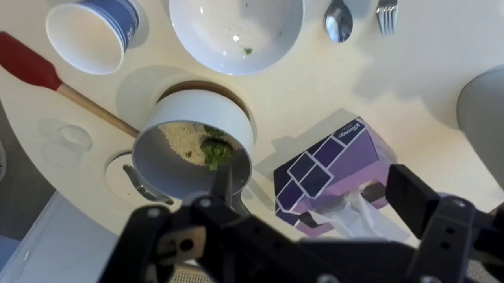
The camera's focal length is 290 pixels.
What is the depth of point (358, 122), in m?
0.548
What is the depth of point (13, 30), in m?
0.459
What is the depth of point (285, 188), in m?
0.588
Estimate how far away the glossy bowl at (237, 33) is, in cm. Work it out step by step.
Actual span ≈ 16.7 cm
Edge pixels: (178, 37), (297, 37)
Apparent span = 297 - 178 = 119 px
Distance = focal length × actual span / apparent span = 290 × 16.7 / 119 = 40.7 cm
